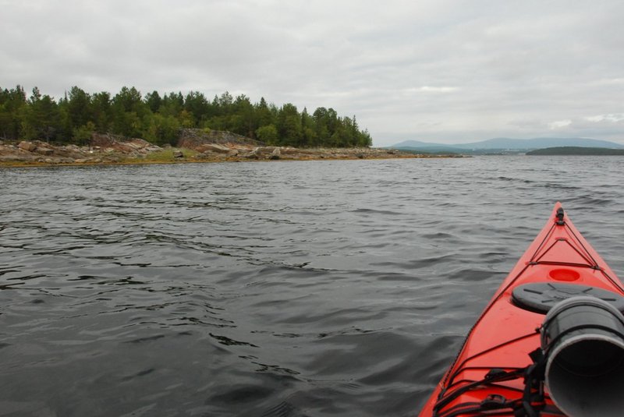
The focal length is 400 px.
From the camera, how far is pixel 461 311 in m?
4.88

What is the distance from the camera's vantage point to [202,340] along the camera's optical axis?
4258mm

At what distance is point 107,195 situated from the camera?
17734mm

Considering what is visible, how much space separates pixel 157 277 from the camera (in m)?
6.27

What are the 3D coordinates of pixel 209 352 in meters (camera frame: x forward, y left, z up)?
(4.00, 1.02, -1.44)

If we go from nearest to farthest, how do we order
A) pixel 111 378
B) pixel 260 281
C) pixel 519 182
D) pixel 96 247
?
pixel 111 378 → pixel 260 281 → pixel 96 247 → pixel 519 182

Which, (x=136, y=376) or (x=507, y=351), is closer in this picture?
(x=507, y=351)

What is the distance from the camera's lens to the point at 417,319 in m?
4.68

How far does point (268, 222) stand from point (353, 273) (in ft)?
16.0

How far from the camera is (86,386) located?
3.40 m

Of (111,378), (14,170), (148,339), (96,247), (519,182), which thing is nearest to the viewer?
(111,378)

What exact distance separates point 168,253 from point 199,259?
828 millimetres

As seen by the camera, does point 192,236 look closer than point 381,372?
No

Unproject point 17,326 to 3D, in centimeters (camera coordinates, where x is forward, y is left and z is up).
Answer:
(451, 331, -132)

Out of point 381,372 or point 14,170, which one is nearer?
point 381,372

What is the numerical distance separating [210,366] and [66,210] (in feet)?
40.1

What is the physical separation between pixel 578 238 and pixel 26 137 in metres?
72.9

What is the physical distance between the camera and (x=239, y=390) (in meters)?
3.38

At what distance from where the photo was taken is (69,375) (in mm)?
3566

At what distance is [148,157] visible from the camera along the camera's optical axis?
192 feet

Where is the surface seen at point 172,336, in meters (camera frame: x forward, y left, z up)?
(4.35, 1.51, -1.39)

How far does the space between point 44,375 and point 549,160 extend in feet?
260

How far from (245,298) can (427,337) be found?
2.44m
